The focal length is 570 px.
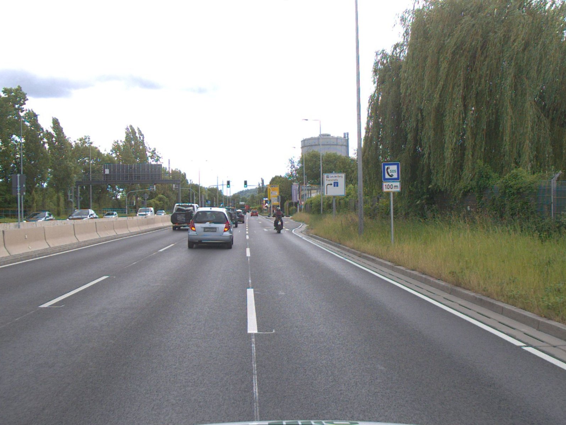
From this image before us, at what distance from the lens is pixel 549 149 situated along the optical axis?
93.5 feet

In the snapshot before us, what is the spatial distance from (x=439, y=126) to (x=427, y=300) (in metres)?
15.1

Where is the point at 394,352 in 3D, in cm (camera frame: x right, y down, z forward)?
(122, 146, 626)

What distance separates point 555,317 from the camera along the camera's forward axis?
24.9 feet

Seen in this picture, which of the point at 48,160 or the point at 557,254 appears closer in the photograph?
the point at 557,254

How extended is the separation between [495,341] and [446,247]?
20.4ft

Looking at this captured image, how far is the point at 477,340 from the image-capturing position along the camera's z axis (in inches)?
272

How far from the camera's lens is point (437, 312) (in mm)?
8825

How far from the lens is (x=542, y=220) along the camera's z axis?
16704 millimetres

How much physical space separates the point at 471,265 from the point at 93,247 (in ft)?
52.7

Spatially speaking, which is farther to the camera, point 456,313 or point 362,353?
point 456,313

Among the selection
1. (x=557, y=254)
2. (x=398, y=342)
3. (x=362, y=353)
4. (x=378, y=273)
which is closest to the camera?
(x=362, y=353)

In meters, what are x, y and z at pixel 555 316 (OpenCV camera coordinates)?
(3.64, 1.31, 7.62)

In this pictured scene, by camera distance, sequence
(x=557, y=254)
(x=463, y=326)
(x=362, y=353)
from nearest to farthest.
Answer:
(x=362, y=353)
(x=463, y=326)
(x=557, y=254)

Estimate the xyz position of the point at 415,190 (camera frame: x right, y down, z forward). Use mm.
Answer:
(6922, -1119, 29864)

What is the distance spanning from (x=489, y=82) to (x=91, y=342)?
19802 mm

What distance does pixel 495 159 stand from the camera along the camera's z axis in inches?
929

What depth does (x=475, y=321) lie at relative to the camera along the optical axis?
8.11 metres

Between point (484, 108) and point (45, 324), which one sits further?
point (484, 108)

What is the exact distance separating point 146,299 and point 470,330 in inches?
212

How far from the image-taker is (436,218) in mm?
21764

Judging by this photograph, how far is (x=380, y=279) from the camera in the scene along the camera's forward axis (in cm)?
1296

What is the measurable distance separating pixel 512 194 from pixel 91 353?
15.4m
